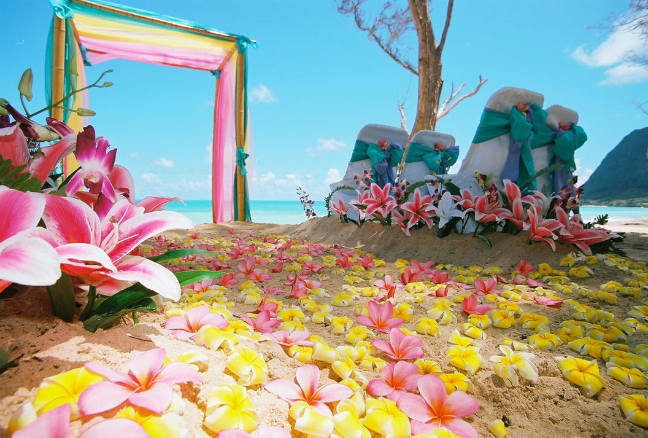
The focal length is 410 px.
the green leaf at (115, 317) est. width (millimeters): 30
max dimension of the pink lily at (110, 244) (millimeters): 167
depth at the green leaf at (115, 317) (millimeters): 508
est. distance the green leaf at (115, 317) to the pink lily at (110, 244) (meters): 0.11
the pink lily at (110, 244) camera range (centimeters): 46
